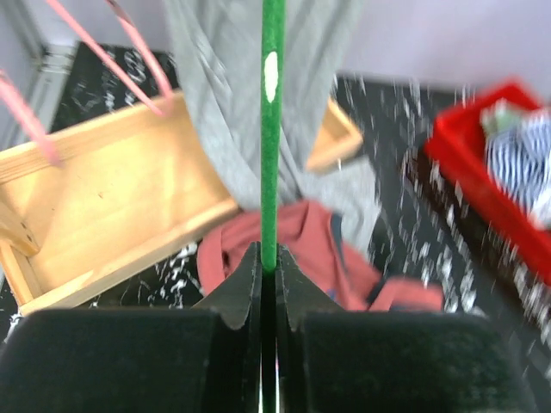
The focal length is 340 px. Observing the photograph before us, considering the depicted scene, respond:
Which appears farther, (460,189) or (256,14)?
(460,189)

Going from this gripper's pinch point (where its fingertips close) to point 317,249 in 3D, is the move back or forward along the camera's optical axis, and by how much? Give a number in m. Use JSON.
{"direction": "forward", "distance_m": 0.313}

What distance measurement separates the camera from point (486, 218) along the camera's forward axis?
0.643 metres

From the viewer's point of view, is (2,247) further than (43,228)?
No

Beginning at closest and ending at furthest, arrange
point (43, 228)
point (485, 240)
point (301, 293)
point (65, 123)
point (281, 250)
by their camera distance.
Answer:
point (301, 293) < point (281, 250) < point (43, 228) < point (65, 123) < point (485, 240)

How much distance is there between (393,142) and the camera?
2.271 ft

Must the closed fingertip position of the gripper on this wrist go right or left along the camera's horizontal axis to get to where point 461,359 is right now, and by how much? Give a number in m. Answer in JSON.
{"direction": "right", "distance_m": 0.019}

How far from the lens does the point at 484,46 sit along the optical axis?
704 millimetres

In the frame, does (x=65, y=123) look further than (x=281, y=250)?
Yes

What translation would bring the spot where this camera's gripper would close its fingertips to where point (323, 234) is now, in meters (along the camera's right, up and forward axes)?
(0.069, -0.017, 0.336)

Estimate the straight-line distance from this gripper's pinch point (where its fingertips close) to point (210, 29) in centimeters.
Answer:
36.8

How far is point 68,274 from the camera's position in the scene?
1.496ft

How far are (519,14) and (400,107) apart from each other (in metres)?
0.266

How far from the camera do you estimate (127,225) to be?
0.501 meters

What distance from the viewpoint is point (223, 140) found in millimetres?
484

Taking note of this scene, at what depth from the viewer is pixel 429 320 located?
3.4 cm

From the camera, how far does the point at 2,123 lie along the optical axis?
1.800ft

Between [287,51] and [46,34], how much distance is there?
507 mm

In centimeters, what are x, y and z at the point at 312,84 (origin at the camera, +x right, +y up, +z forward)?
(5.0, 17.2, 46.2)

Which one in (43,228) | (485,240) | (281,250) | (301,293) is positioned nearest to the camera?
(301,293)

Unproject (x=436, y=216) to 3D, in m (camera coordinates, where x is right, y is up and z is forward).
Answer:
(0.301, -0.013, 0.630)

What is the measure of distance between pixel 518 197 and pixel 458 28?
0.356 m

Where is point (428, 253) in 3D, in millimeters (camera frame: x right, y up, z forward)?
(268, -77, 591)

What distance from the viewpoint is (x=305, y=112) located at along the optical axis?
0.491m

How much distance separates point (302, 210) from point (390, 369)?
1.405 feet

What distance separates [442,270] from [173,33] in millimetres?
551

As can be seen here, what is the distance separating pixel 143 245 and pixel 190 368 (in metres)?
0.448
